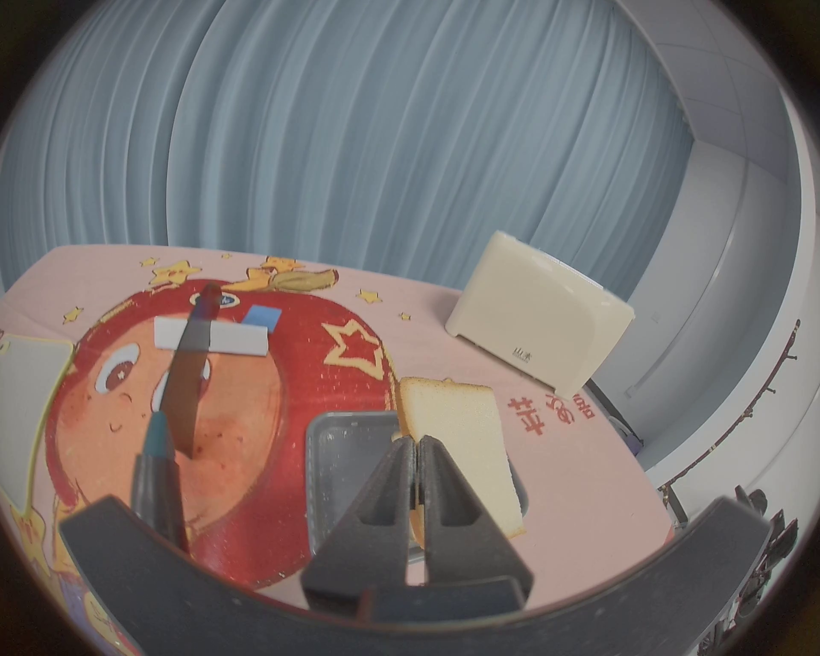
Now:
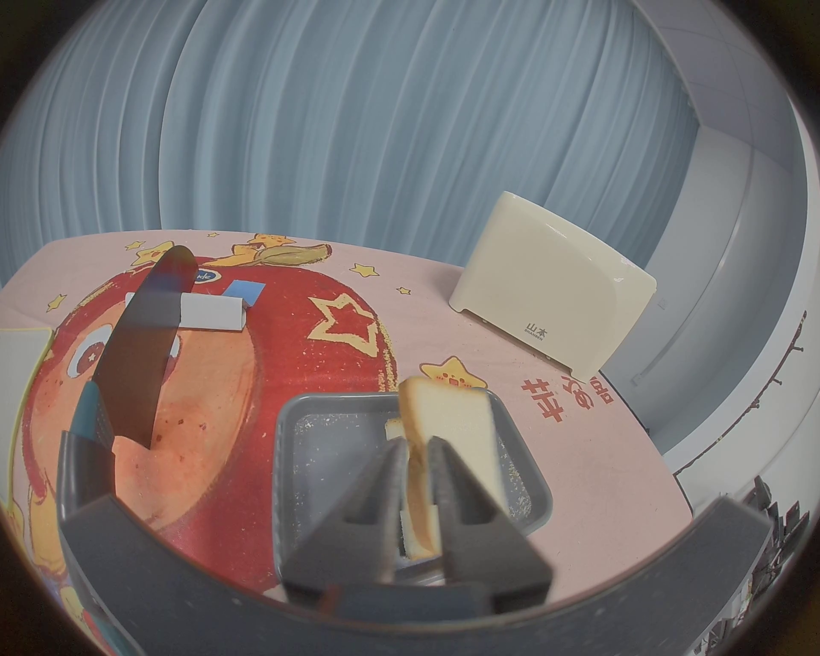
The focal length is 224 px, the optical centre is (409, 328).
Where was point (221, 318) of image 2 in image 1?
[248, 344]
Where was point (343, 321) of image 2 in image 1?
[352, 347]
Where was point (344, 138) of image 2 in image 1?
[349, 159]
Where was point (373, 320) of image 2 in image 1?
[378, 346]
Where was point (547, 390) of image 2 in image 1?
[531, 407]
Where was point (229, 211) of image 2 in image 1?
[236, 226]
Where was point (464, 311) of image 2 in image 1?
[458, 336]
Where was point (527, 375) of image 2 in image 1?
[513, 393]
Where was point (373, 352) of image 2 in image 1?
[380, 375]
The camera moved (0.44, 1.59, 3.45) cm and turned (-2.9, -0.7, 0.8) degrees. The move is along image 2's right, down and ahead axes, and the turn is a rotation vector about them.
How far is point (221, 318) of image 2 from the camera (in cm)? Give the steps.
In image 1: (248, 344)
Lens distortion: too large to triangulate
Depth by eye: about 14.6 cm
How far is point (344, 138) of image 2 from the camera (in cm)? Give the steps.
In image 1: (349, 159)
Lens distortion: too large to triangulate
Depth by eye: about 59.2 cm
